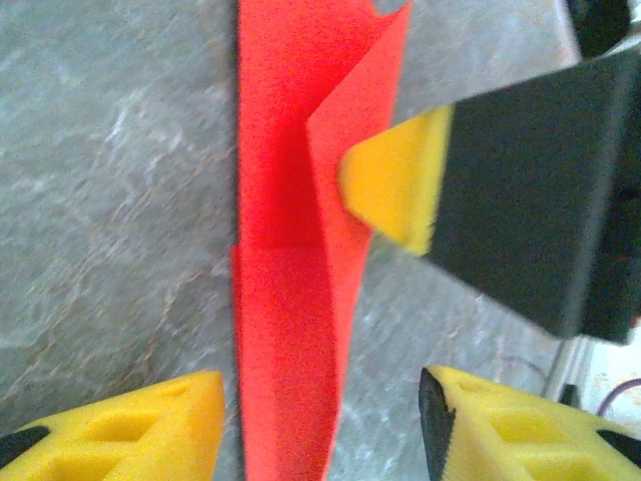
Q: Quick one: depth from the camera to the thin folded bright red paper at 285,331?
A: ~12.6cm
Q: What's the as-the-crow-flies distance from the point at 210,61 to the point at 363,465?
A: ~15.8cm
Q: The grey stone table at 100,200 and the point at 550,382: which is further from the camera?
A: The point at 550,382
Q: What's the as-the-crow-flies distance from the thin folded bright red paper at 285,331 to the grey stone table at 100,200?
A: ~6.6cm
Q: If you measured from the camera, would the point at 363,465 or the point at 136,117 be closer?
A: The point at 136,117
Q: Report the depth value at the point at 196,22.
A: ~11.0cm
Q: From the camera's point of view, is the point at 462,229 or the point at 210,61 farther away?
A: The point at 210,61
